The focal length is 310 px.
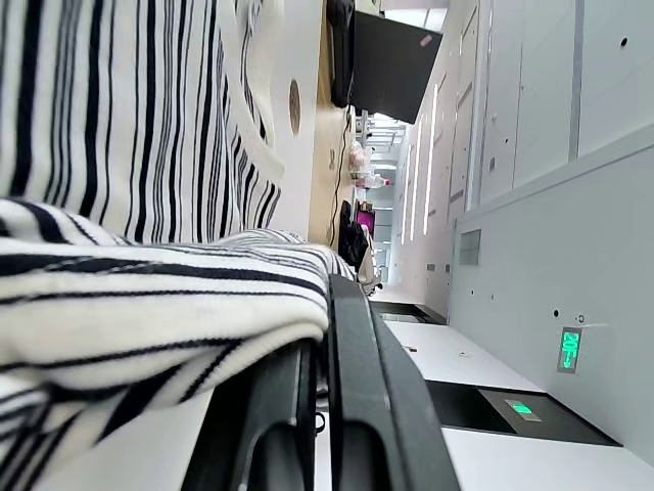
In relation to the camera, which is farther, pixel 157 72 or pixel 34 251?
pixel 157 72

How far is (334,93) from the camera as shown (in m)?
0.608

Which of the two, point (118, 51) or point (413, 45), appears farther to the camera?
point (413, 45)

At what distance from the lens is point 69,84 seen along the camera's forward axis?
0.086m

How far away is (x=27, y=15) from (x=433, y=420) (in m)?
0.132

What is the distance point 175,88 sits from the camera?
12.3cm

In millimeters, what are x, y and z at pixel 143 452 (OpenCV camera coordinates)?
(-68, 70, 116)

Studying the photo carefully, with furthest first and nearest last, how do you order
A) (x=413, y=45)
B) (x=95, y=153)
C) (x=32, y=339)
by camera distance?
(x=413, y=45), (x=95, y=153), (x=32, y=339)

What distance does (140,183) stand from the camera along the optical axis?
0.113m

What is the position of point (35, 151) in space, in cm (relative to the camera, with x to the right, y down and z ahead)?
(-7.6, -3.0, 8.0)

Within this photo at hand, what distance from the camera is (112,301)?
0.062 metres

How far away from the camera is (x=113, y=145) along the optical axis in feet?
0.334

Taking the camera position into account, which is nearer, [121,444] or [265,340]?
[265,340]

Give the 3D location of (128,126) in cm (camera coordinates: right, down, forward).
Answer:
(-6.6, -4.7, 10.5)

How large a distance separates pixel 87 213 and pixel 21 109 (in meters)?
0.030

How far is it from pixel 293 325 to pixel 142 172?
9.0 centimetres

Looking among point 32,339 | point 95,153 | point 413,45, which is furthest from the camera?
point 413,45

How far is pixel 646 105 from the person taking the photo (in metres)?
1.706

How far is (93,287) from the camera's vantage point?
0.061 metres

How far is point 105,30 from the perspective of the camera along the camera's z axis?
0.092 m

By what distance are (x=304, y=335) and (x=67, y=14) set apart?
107 millimetres

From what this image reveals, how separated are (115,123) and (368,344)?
105 millimetres

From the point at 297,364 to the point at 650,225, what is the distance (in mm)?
2358
